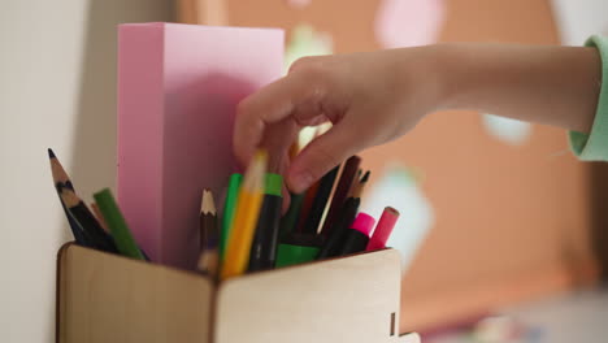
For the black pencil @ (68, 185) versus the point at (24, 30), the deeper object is the point at (24, 30).
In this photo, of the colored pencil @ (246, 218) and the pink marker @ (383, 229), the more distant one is the pink marker.
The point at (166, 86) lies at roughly 55.2 centimeters from the camera.
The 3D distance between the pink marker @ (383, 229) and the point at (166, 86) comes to 14.1 centimeters.
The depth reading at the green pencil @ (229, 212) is 52.6 centimeters.
